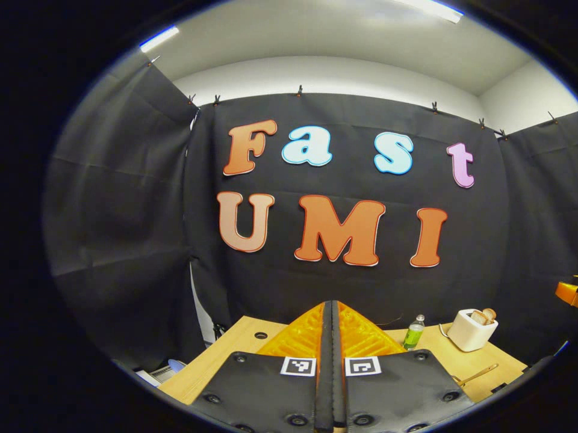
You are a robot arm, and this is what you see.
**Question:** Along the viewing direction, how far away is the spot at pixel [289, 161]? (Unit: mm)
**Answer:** Close to 871 mm.

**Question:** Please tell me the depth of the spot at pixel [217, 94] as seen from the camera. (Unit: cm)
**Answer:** Maybe 99.8 cm.

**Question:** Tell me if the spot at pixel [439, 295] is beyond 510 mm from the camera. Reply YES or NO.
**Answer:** YES

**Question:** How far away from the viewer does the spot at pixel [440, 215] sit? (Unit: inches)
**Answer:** 26.8 in, roughly.

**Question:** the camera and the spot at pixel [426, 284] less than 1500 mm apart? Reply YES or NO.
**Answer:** YES

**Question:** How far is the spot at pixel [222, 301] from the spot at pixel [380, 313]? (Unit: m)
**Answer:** I get 0.913 m.

